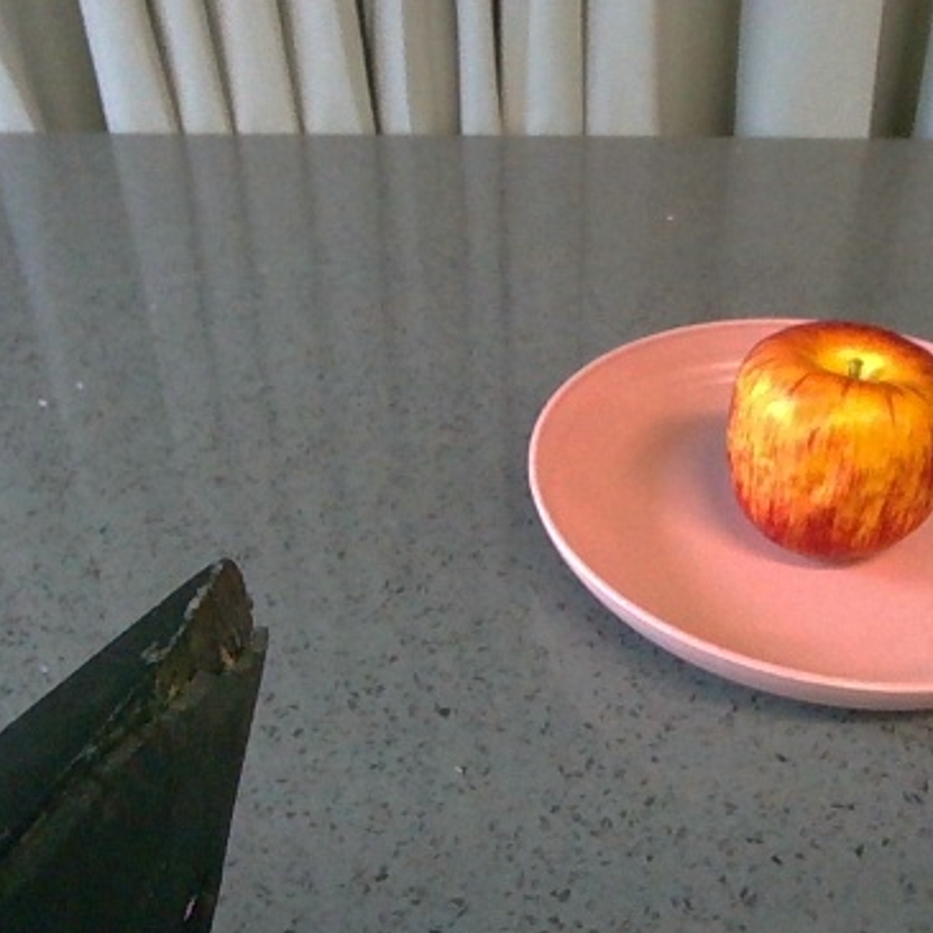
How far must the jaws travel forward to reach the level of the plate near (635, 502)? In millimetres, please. 200mm ahead.
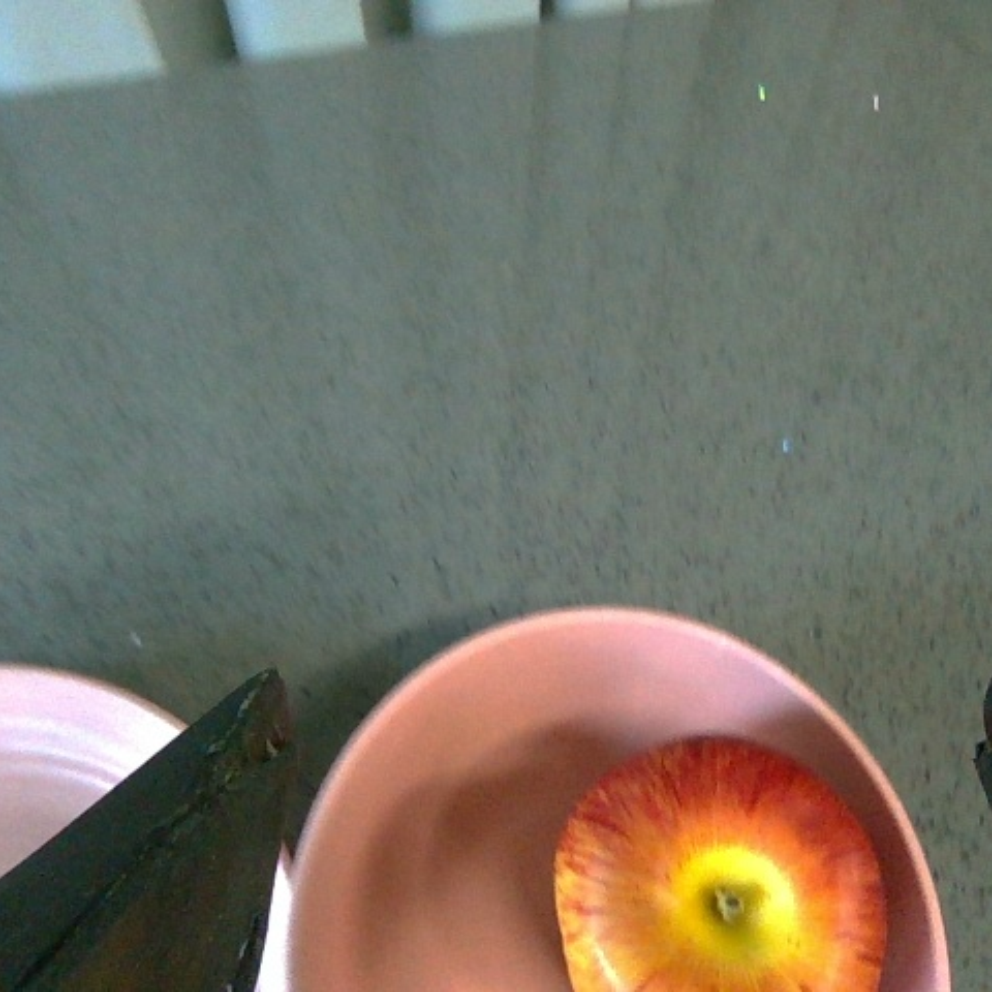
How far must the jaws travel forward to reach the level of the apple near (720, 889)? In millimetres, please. 24mm ahead.
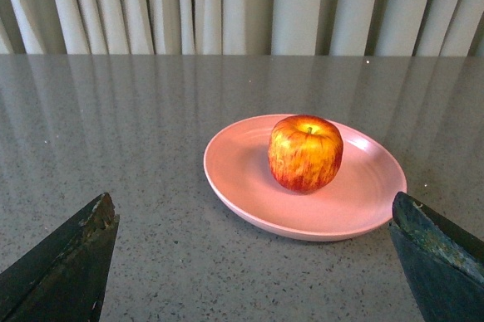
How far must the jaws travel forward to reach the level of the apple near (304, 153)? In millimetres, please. 161mm ahead.
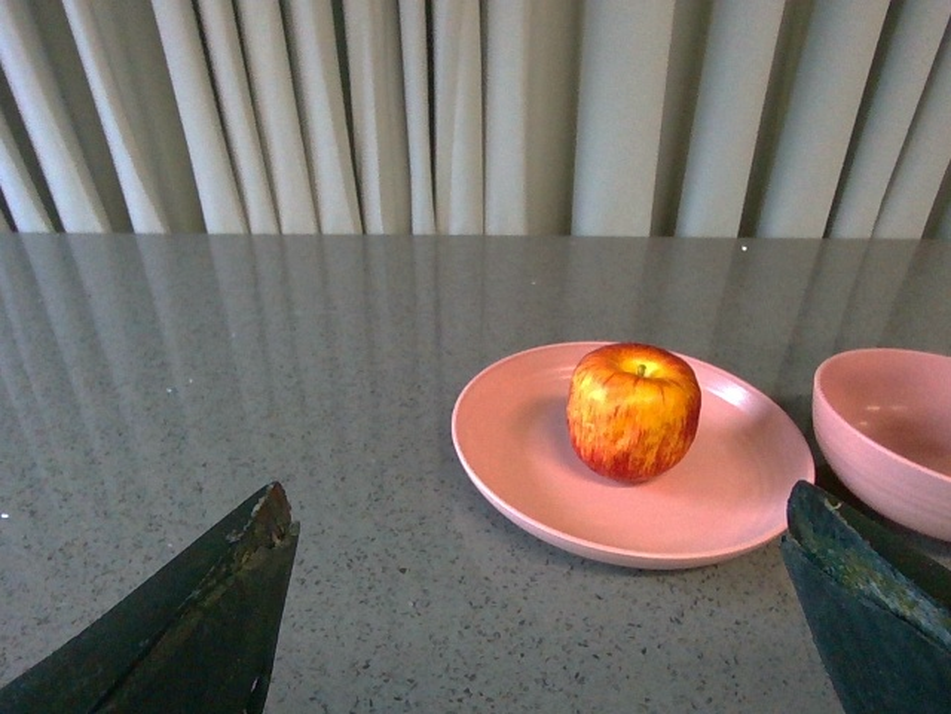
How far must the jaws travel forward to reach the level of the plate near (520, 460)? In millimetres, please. 189mm ahead.
